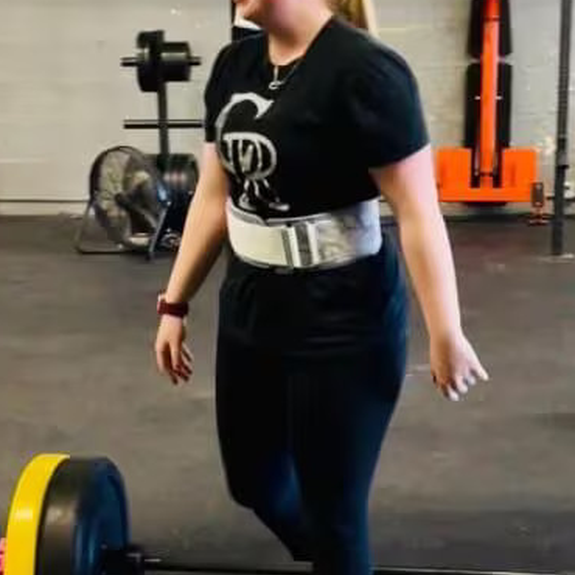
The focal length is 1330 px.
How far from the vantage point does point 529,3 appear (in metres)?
7.80

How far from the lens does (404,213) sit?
1.90 meters

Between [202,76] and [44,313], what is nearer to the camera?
[44,313]

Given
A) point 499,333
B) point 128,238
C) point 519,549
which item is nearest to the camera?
point 519,549

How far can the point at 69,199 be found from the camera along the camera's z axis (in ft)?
26.7

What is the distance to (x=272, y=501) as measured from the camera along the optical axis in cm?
225

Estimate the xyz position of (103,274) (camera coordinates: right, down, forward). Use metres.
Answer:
(-0.87, -0.06, 6.30)

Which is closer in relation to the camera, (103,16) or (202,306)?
(202,306)

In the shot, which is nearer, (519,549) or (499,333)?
(519,549)

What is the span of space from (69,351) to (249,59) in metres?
2.96

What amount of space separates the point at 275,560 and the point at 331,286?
1.17 metres

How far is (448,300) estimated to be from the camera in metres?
1.92

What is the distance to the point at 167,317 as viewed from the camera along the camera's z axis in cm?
226

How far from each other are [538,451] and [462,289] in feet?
7.35

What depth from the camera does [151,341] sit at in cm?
501

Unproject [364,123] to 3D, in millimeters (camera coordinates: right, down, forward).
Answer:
(107, -227, 1844)

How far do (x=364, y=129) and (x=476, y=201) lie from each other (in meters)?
5.98

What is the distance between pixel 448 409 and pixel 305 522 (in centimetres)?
182

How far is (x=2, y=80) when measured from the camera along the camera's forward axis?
801 centimetres

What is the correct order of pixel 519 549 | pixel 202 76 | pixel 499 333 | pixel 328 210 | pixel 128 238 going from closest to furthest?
1. pixel 328 210
2. pixel 519 549
3. pixel 499 333
4. pixel 128 238
5. pixel 202 76

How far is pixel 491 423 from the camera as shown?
3.90 meters

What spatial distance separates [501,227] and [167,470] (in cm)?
433

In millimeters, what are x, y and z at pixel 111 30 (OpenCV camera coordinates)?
(-1044, -1523, 7951)
